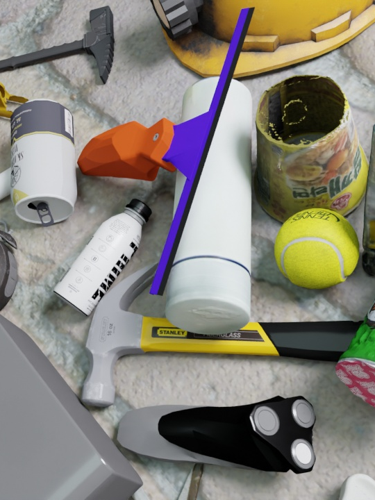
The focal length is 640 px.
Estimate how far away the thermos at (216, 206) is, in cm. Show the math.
Edge pixels: (211, 77), (208, 335)
Actual size across the line of sight ≈ 22.0 cm
Size in the image = √((211 − 208)² + (335 − 77)²) = 258 px
Depth = focal length × actual size / size in the image = 640 × 22.0 / 258 = 54.6 cm
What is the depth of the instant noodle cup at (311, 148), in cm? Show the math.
Edge pixels: (311, 75), (311, 208)
Actual size across the line of sight ≈ 11.1 cm
Size in the image = 208 − 75 = 133 px
Depth = focal length × actual size / size in the image = 640 × 11.1 / 133 = 53.4 cm
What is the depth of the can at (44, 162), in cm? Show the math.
Edge pixels: (44, 99), (43, 226)
Actual size across the line of sight ≈ 12.6 cm
Size in the image = √((44 − 43)² + (226 − 99)²) = 127 px
Depth = focal length × actual size / size in the image = 640 × 12.6 / 127 = 63.5 cm
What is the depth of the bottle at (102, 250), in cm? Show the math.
Edge pixels: (144, 202), (70, 304)
Actual size across the line of sight ≈ 11.6 cm
Size in the image = √((144 − 70)² + (304 − 202)²) = 126 px
Depth = focal length × actual size / size in the image = 640 × 11.6 / 126 = 58.9 cm
